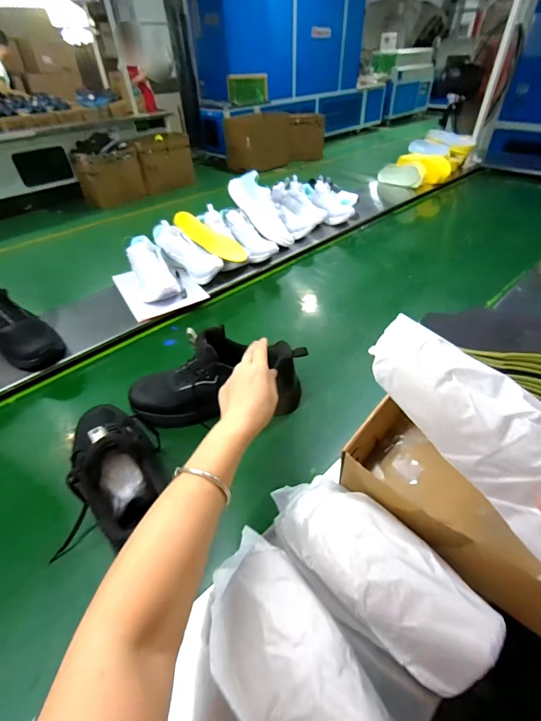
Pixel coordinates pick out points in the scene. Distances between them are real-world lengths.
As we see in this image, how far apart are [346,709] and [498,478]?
212 millimetres

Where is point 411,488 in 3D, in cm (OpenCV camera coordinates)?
(20.2, 18.4, 48.4)

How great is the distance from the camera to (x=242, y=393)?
41.2cm

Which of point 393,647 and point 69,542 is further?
point 69,542

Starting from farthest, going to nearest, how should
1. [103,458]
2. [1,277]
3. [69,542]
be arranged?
[1,277], [69,542], [103,458]

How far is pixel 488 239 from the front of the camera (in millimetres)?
1189

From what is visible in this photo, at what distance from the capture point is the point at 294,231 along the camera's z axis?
1.065 m

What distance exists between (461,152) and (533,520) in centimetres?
179.9

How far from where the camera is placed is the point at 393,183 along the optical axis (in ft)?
4.500

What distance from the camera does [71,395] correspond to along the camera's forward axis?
2.261 feet

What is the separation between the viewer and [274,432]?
0.631 metres

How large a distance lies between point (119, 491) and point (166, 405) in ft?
0.538

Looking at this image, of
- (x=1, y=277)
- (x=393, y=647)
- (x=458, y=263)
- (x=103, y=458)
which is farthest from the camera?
(x=1, y=277)

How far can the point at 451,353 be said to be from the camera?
0.889 ft

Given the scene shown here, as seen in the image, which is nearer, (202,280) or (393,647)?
(393,647)

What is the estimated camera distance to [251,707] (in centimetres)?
30.5

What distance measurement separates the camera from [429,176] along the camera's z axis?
1414 millimetres

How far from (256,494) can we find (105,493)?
0.856ft

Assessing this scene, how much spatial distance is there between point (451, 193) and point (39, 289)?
2.119 m

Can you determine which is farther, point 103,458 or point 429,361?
point 103,458

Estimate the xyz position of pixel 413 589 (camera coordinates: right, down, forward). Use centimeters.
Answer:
(13.2, 21.2, 31.2)

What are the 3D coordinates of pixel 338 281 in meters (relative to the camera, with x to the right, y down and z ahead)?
(0.199, -0.232, 0.988)

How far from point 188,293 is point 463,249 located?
1018 mm
